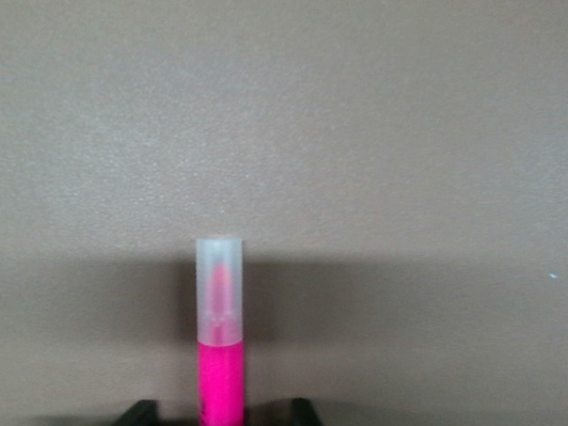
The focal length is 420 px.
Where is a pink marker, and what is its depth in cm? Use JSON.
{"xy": [219, 255], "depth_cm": 13.5}
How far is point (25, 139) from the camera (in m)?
0.13
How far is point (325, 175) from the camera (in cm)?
13.9
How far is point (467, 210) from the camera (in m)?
0.14
